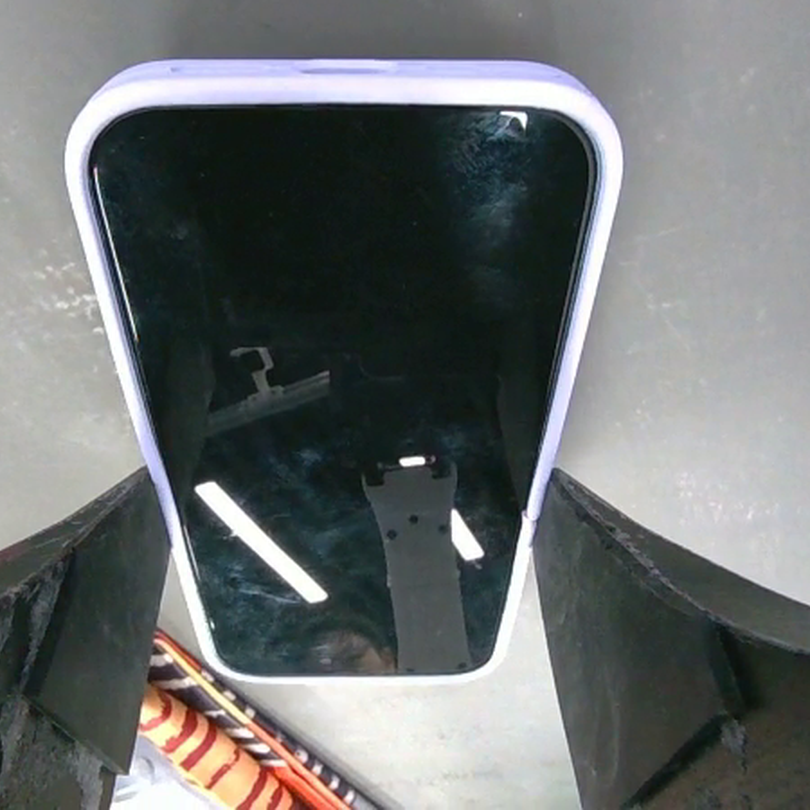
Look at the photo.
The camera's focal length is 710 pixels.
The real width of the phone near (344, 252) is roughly 7.5 cm.
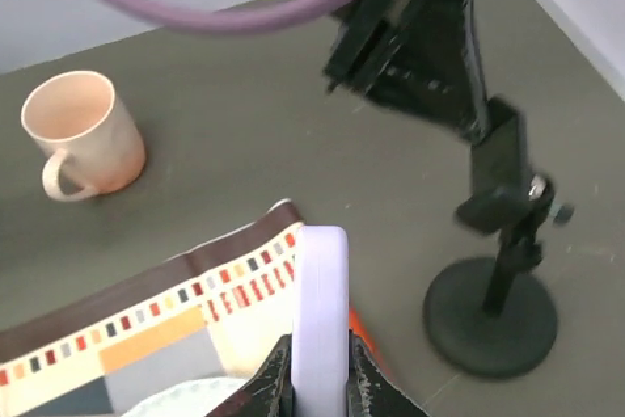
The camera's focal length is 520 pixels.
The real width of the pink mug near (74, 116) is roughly 8.5 cm.
